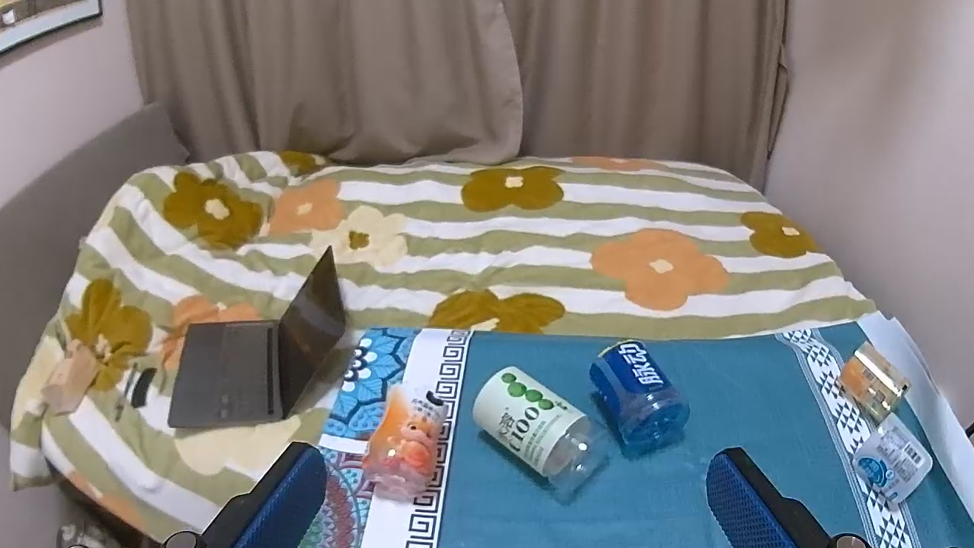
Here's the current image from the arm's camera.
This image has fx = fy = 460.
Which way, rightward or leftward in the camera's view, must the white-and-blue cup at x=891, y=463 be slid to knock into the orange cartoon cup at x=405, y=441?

leftward

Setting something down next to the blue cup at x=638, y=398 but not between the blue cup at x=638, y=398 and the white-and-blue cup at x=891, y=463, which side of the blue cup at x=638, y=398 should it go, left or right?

left

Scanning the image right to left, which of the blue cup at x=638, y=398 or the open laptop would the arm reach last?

the open laptop

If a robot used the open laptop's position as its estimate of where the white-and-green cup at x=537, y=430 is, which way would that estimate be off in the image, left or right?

left

